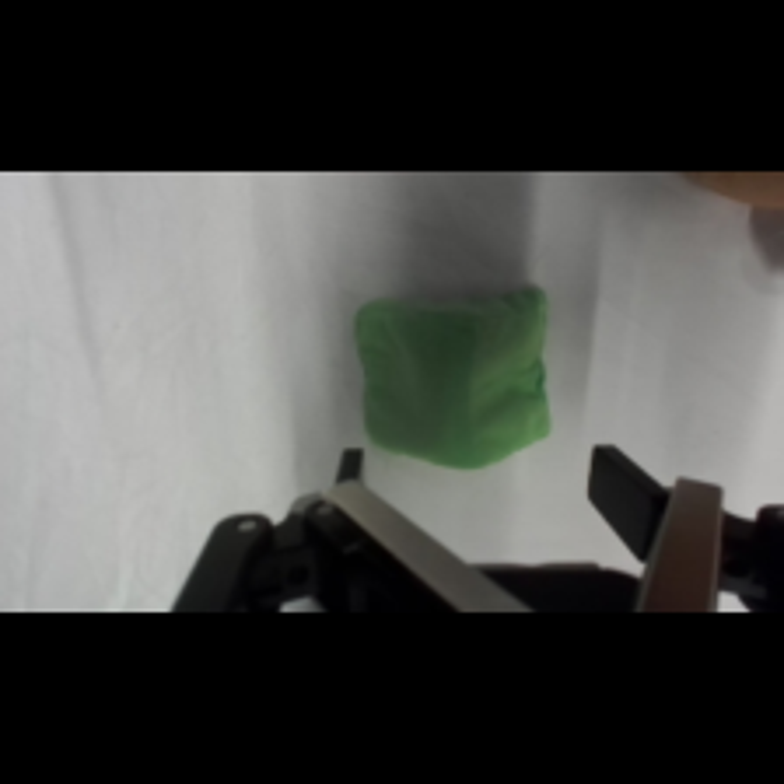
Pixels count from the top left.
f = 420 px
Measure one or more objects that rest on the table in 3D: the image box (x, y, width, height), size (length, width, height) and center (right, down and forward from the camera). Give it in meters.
1. green cloth bag: [357, 290, 193, 179]; [0.092, 0.079, 0.033]; [0.032, -0.006, 0.208] m

